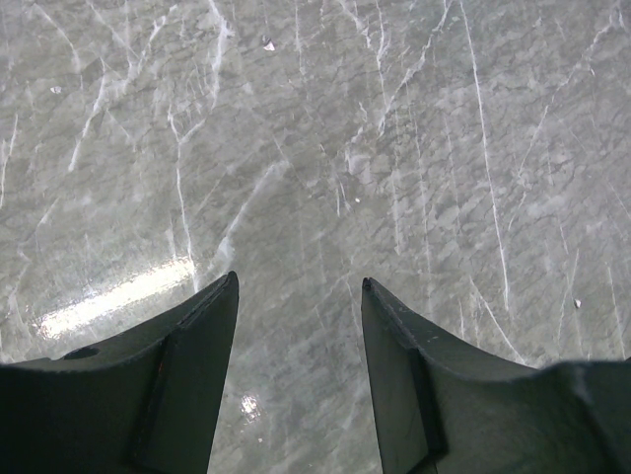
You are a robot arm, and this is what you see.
Q: From where this photo was taken, how far away is pixel 367,451? A rough figure will do.
A: The distance between the lens and pixel 367,451 is 31 cm.
Q: From where this photo was taken, how far away is pixel 320,159? A rough figure will do.
A: The distance between the lens and pixel 320,159 is 34 cm.
Q: From where this photo was taken, how far away is pixel 501,124? A rough figure will do.
A: The distance between the lens and pixel 501,124 is 39 cm.
Q: From where this photo was taken, how far away is pixel 105,413? A rough figure will do.
A: The distance between the lens and pixel 105,413 is 6 cm.
